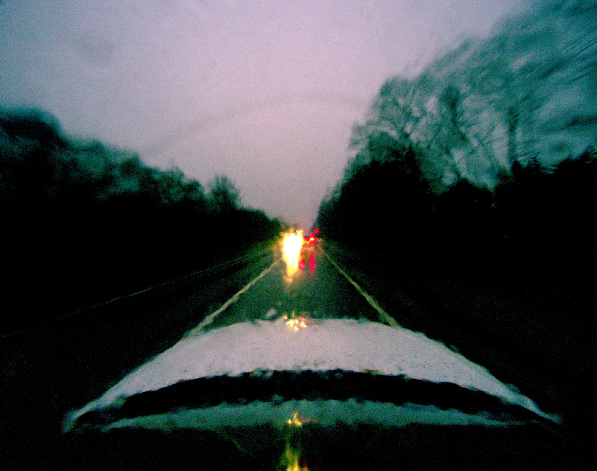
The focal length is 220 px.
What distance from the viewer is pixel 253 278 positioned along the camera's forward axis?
7706 mm

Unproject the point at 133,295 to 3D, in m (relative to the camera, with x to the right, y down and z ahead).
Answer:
(-4.90, 1.75, 6.47)

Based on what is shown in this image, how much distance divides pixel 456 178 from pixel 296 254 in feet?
60.4

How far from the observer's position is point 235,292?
6.19 m

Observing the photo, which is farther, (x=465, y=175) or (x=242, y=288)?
(x=465, y=175)

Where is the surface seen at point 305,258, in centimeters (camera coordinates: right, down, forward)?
(27, 229, 2155)

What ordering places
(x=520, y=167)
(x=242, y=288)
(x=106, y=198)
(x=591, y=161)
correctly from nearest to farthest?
(x=242, y=288) < (x=591, y=161) < (x=106, y=198) < (x=520, y=167)

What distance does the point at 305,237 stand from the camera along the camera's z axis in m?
21.7

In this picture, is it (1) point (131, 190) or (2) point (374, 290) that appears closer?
(2) point (374, 290)

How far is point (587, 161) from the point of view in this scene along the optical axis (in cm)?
851

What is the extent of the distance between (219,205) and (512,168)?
35622mm

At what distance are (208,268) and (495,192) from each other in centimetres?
2154

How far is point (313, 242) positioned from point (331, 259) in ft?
26.9

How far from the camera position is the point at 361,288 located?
6399mm

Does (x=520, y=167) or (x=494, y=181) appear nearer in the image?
(x=494, y=181)

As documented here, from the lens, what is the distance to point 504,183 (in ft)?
64.6

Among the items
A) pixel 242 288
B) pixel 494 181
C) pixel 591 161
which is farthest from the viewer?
pixel 494 181

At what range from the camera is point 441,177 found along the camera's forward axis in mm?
22151

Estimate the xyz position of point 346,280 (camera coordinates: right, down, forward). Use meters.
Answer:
(1.49, 1.54, 7.61)

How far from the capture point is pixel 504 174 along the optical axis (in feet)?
71.6

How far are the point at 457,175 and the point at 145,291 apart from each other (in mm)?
31420

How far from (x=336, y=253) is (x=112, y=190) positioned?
20.0 m

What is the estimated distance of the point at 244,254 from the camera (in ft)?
68.3
